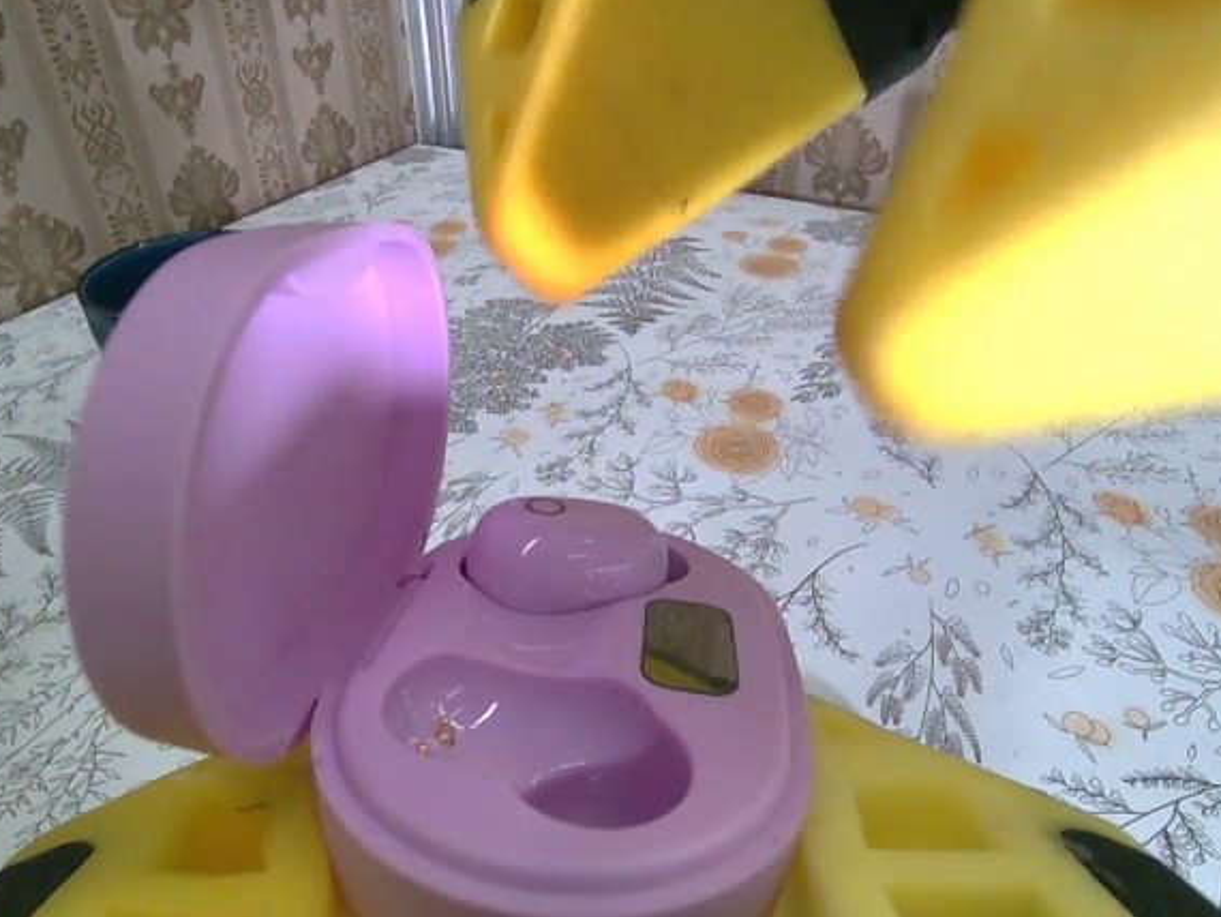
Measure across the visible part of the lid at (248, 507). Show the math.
True size ≈ 3.7 cm
Edges: (200, 748), (304, 227)
Size in the image = √((304 - 200)² + (748 - 227)²) = 531 px
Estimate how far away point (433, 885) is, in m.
0.05
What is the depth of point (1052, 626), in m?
0.30
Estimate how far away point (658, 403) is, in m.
0.43
